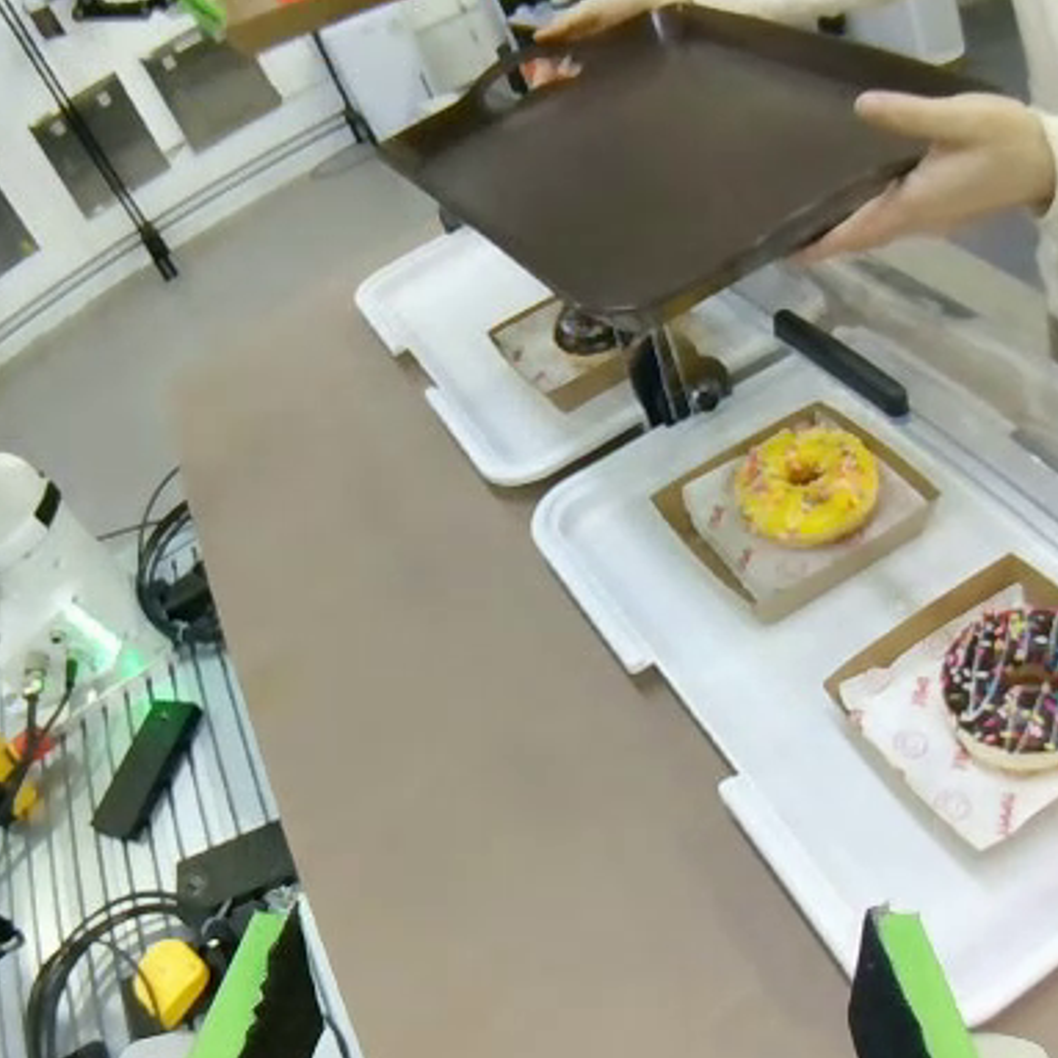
Which side is the brown cardboard box at x=857, y=556 on compared to the sprinkled donut at x=1028, y=689 in the image, right or left?
Left.
The sprinkled donut at x=1028, y=689 is where the yellow donut at x=808, y=482 has to end up. Which way does it move, left or right?
Right.
Is the yellow donut at x=808, y=482 narrow enough for gripper fingers that max out at 6.3cm? Yes or no?
No.
On the screen, which way vertically is the yellow donut at x=808, y=482 from the sprinkled donut at x=1028, y=689? Up or down?
Up.
